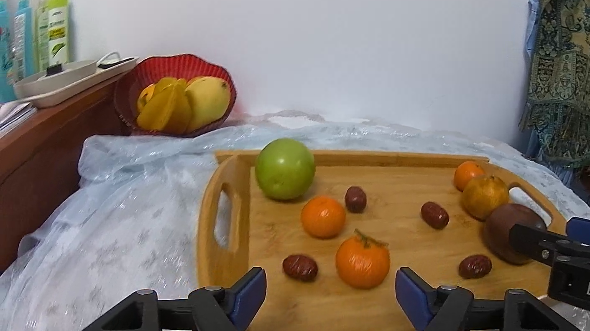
Input: Give your best guess for how wide the date located at (300, 266) is.
Output: Best guess: 0.026 meters.
Input: Straight-line distance, the wooden tray located at (330, 327) to the red basket located at (180, 66)?
Output: Around 0.551 meters.
Input: Quick one: is the stemmed tangerine located at (362, 262) under 0.07 meters wide? True or false?
Output: True.
Input: Tell me the distance between the camera and the green apple located at (285, 168).
Output: Around 0.279 meters.
Input: Can the hand, opened 0.03 meters, get around the green apple located at (285, 168)? True or false?
Output: False.
Input: I want to know how far the wooden tray located at (330, 327) is from the camera.
Output: 0.194 meters, roughly.
